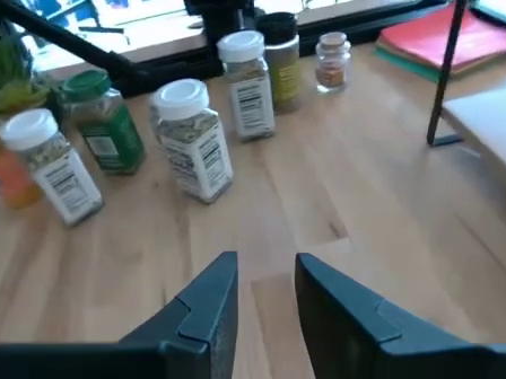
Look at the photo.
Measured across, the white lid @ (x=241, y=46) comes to four centimetres.
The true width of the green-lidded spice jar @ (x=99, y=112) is five centimetres.
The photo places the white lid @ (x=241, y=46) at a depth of thirty-four centimetres.
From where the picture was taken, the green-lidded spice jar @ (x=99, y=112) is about thirty-six centimetres away.
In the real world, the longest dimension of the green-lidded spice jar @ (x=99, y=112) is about eleven centimetres.
